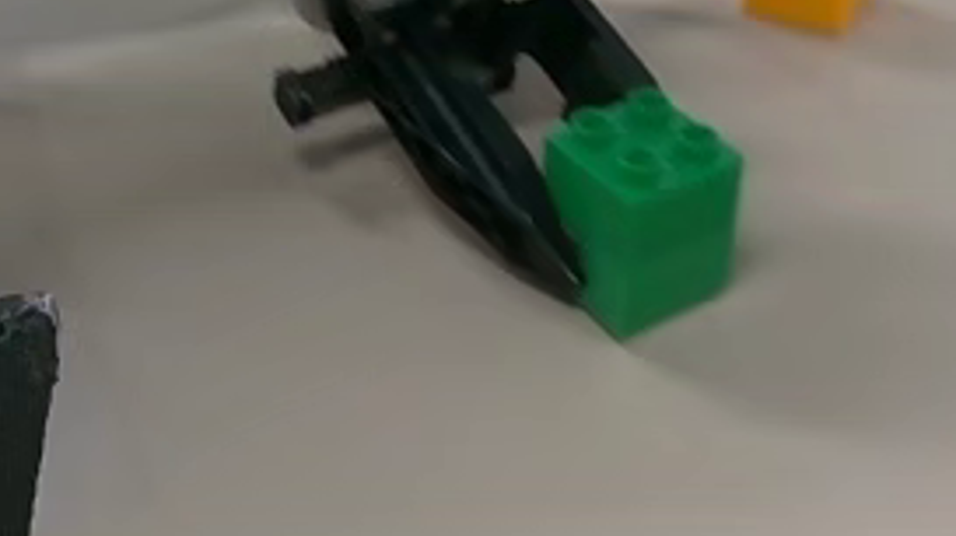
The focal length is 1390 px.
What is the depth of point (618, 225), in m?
0.277
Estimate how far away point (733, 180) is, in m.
0.283
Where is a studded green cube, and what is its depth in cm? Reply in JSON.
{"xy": [642, 180], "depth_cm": 28.0}
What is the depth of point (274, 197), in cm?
33.3
